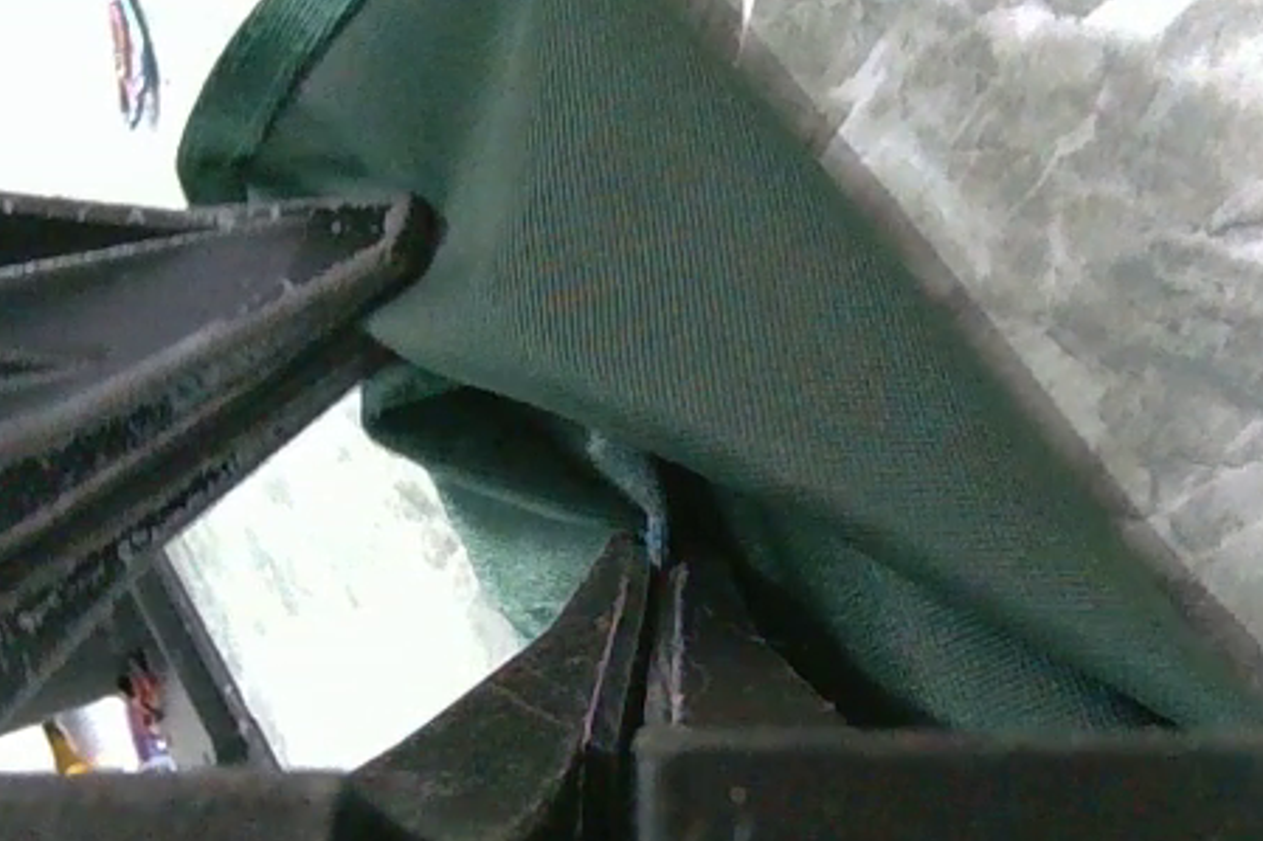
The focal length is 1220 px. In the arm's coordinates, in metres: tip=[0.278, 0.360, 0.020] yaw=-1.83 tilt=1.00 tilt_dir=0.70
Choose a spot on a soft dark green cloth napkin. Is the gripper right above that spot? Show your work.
Soft dark green cloth napkin: at (690, 364)
Spot straight below the gripper: (723, 542)
Error right in the picture ≈ 0.021 m (measured in the arm's xy plane; from this camera angle, the point appears left of the landing spot)
Error up in the picture ≈ 0.034 m
Picture right, in the arm's axes = (cos(yaw), sin(yaw)) = (cos(-1.83), sin(-1.83)) = (-0.256, -0.967)
Picture up, in the arm's axes = (-sin(yaw), cos(yaw)) = (0.967, -0.256)
Move = error right × picture right + error up × picture up = 0.021 × (-0.256, -0.967) + 0.034 × (0.967, -0.256) = (0.028, -0.029) m
Goal = tip + move = (0.278, 0.360) + (0.028, -0.029) = (0.306, 0.331) m
Length of the move = √(0.028² + (-0.029)²) = 0.040 m
Lined up (within 0.02 m)? 0.040 ≥ 0.02, so no
